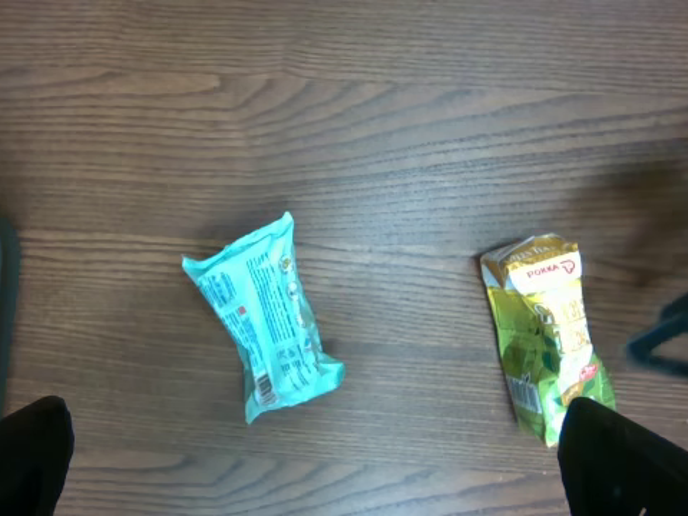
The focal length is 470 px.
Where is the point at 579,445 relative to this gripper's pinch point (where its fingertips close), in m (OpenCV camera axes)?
(0.049, -0.002, -0.012)

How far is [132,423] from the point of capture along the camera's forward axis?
0.34 m

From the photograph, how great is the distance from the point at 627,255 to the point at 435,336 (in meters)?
0.15

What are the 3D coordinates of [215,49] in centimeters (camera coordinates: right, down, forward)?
(-9.6, -15.5, 34.0)

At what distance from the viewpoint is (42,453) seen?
0.08 m

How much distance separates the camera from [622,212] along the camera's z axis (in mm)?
358

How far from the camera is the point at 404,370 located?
348 mm

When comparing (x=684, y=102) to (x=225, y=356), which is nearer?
(x=225, y=356)

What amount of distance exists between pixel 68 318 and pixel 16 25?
0.23 m

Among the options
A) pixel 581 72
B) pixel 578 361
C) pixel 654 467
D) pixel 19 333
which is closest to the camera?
pixel 654 467

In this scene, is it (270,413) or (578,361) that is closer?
(578,361)

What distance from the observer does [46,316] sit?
0.33 m

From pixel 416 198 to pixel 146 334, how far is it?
0.734 feet

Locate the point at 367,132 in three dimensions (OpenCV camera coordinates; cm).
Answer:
(1.7, -9.2, 34.7)

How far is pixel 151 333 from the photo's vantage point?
336 millimetres

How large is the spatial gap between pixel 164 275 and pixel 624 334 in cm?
34.3

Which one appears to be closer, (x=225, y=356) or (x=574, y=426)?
(x=574, y=426)

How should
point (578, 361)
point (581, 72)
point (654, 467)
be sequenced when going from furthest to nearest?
point (581, 72) → point (578, 361) → point (654, 467)

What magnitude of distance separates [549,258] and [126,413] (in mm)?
314

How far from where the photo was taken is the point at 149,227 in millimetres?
336

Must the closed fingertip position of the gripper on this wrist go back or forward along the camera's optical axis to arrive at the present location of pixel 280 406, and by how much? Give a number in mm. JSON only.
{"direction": "forward", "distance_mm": 222}

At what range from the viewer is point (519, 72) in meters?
0.35

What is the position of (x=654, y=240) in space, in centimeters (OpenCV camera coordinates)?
(22.8, -1.3, 36.0)

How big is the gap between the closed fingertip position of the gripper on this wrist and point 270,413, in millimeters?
264

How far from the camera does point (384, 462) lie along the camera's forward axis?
0.35 metres

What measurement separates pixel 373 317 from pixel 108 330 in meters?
0.20

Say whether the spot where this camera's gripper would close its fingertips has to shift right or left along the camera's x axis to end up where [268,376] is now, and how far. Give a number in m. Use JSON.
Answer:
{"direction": "left", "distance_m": 0.043}
